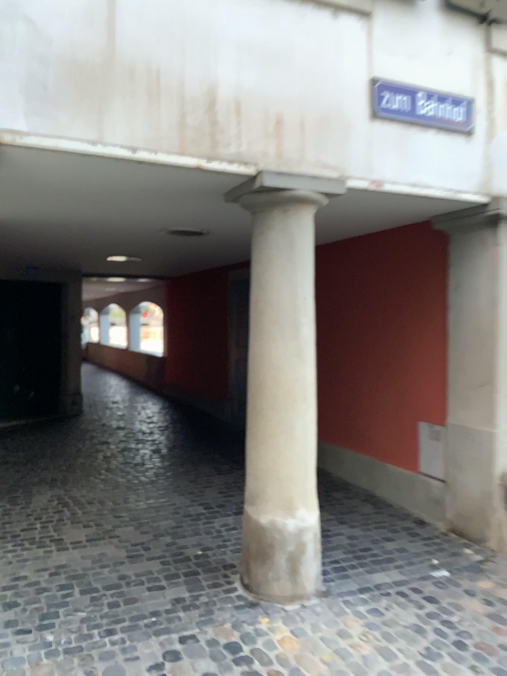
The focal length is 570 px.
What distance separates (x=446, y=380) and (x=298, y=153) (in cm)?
208

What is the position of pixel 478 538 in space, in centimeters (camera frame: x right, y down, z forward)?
(148, 137, 375)

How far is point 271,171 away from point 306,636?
223 centimetres

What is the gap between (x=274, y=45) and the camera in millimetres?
2875

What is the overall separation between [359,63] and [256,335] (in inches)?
62.2

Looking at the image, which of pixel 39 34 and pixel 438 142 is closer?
pixel 39 34

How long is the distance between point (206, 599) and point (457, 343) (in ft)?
7.68

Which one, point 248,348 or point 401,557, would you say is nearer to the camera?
point 248,348

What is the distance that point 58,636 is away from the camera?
8.61 feet

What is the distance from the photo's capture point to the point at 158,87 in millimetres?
2617

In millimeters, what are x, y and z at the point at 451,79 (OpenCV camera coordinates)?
(1172, -1480, 3354)

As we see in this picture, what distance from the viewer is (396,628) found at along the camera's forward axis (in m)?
2.75

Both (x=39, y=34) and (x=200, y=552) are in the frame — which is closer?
(x=39, y=34)

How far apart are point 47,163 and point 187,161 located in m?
0.64

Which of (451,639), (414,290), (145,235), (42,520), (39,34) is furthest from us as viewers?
(145,235)

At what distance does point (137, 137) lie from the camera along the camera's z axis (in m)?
2.58

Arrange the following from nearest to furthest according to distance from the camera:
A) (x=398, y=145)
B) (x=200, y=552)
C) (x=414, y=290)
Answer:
1. (x=398, y=145)
2. (x=200, y=552)
3. (x=414, y=290)

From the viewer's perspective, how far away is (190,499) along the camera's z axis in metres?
4.48

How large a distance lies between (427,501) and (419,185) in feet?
7.54

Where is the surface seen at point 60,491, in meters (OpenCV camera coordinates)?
(-1.55, 1.30, 4.60)

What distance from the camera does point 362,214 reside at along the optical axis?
3932 millimetres

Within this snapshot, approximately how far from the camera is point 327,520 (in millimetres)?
4160

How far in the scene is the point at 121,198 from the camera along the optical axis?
332 centimetres
